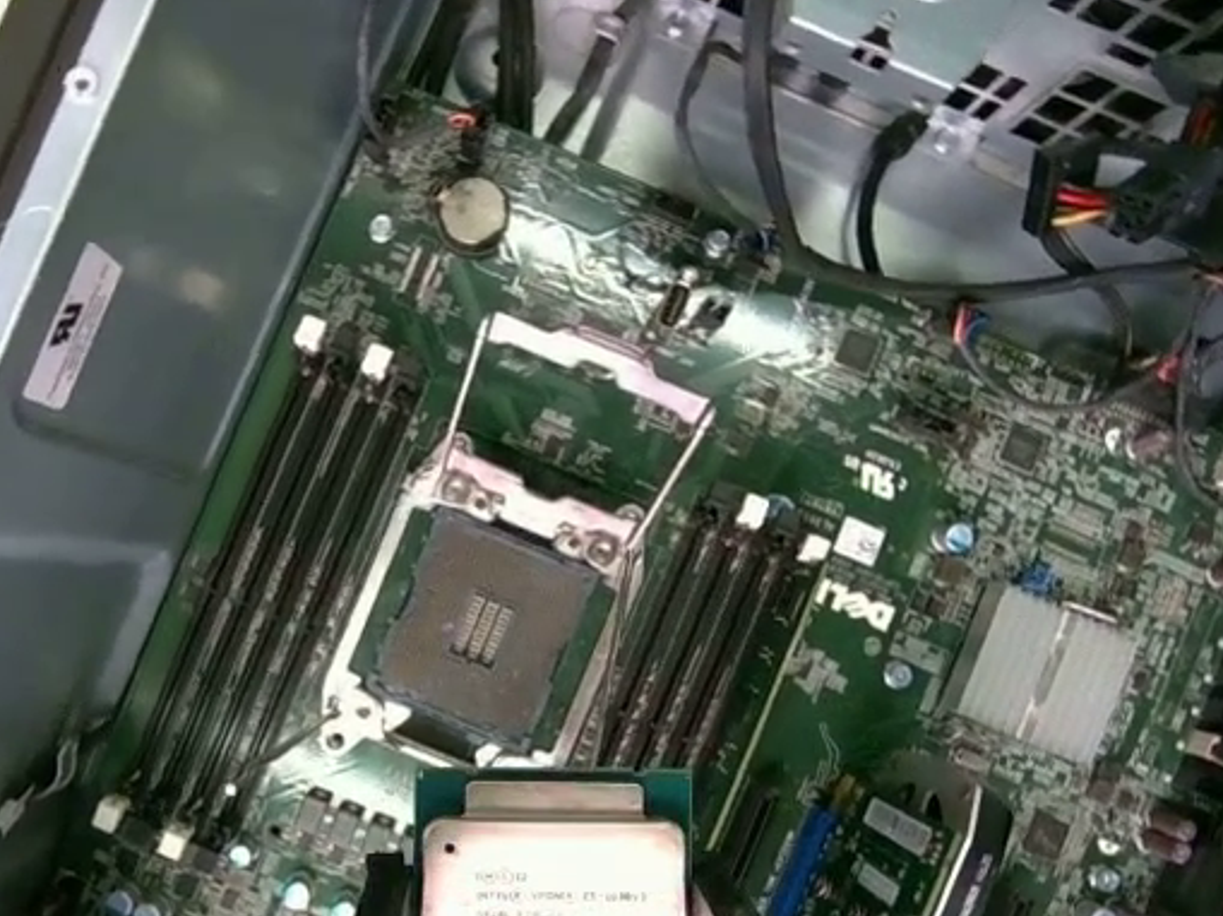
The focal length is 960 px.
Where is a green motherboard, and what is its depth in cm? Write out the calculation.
Position in the image: (774, 556)
Edges: (194, 537), (1133, 913)
Size in pixels = sqrt((1133 - 194)^2 + (913 - 537)^2) = 1011 px
True size ≈ 30.0 cm
Depth = focal length * true size / size in pixels = 960 * 30.0 / 1011 = 28.5 cm
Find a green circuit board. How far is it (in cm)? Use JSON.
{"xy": [849, 414], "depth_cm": 28.5}
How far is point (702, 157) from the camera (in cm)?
29.9
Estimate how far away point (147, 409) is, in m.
0.22
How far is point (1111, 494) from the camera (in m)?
0.28
